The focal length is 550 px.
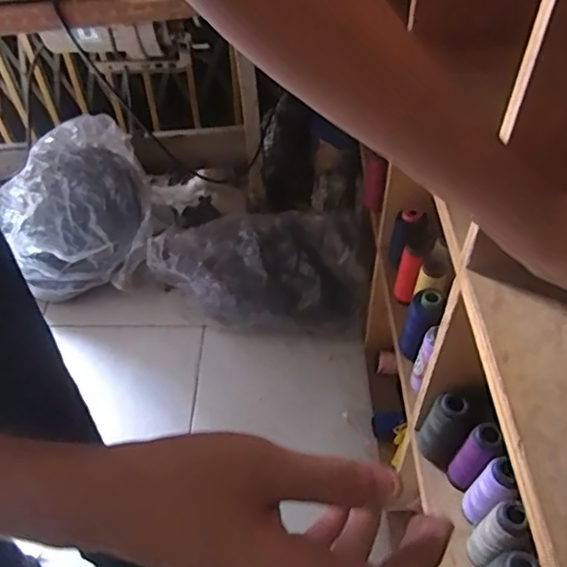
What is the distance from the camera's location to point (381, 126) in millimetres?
309

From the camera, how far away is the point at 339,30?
0.29m

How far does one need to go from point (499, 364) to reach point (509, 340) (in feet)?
0.08

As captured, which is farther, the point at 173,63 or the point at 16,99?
the point at 16,99

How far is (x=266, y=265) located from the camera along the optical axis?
44.91 inches

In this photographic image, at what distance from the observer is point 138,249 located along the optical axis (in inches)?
48.34

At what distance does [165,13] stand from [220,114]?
2.932 ft

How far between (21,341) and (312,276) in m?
0.70

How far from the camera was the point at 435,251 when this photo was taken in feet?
2.63

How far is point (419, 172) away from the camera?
0.32 meters

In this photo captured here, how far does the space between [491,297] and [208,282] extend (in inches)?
30.27

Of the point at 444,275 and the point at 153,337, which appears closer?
the point at 444,275

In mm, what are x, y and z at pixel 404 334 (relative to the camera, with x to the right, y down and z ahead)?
(168, 72, 767)

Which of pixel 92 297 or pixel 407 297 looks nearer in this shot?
pixel 407 297

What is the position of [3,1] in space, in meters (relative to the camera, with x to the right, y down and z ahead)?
(-0.400, -0.403, 0.797)

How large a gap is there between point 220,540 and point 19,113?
1.59m

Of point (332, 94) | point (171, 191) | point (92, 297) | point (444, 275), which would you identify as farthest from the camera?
point (171, 191)

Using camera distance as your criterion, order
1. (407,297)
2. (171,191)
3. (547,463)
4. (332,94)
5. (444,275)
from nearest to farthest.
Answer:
(332,94), (547,463), (444,275), (407,297), (171,191)

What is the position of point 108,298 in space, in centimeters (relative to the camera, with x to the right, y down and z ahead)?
(-42.0, 3.7, 130.6)

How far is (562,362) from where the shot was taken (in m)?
0.42

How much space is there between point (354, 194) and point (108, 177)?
22.80 inches

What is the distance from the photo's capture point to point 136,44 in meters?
1.11

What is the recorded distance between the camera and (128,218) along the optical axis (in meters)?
1.27
